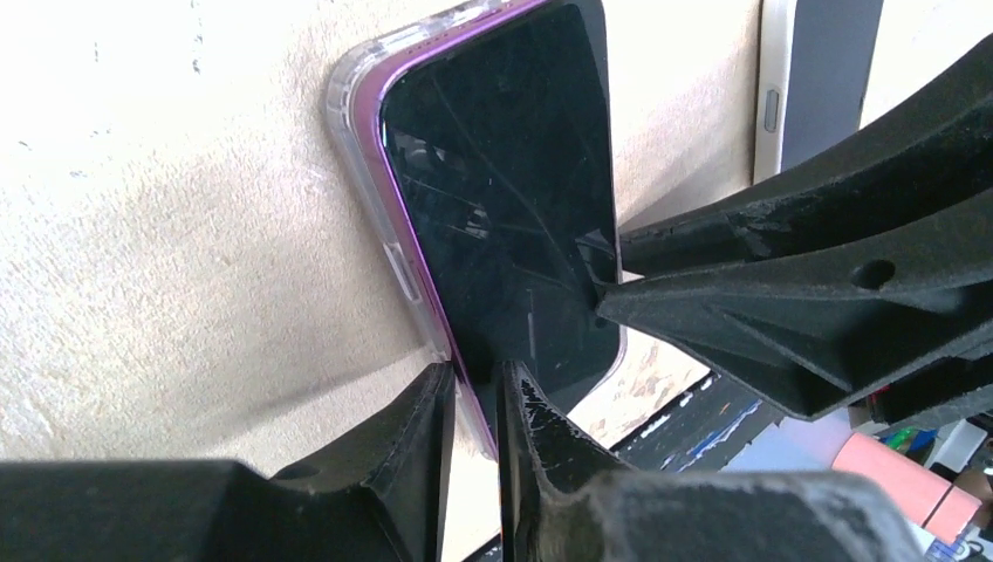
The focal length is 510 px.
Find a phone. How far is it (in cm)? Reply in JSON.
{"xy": [466, 108], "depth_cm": 11.0}
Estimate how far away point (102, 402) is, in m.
0.11
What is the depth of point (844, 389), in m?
0.15
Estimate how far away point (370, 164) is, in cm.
11.4
